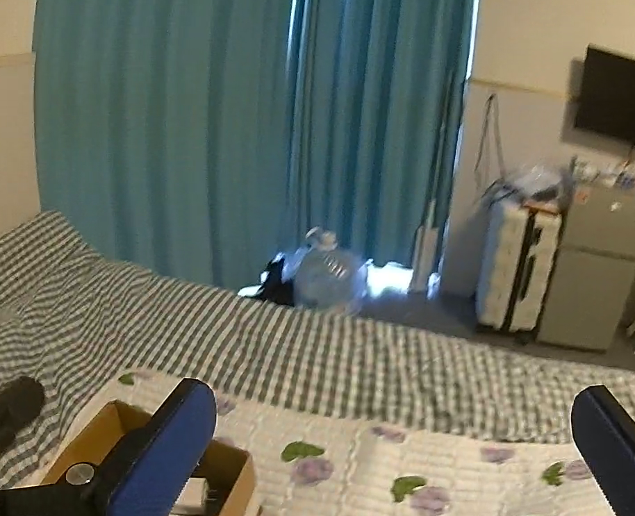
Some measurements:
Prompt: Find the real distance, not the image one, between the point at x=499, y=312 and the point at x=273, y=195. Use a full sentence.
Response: Going straight from the point at x=499, y=312 to the point at x=273, y=195 covers 4.3 ft.

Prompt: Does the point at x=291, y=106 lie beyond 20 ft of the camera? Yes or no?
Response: no

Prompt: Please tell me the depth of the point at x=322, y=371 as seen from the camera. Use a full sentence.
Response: From the lens, the point at x=322, y=371 is about 2.0 ft away.

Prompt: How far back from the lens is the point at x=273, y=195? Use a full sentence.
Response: Looking through the camera, the point at x=273, y=195 is about 7.5 ft away.

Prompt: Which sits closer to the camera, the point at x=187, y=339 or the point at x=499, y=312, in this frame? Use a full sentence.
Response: Checking the point at x=187, y=339 against the point at x=499, y=312, the one with less depth is the point at x=187, y=339.

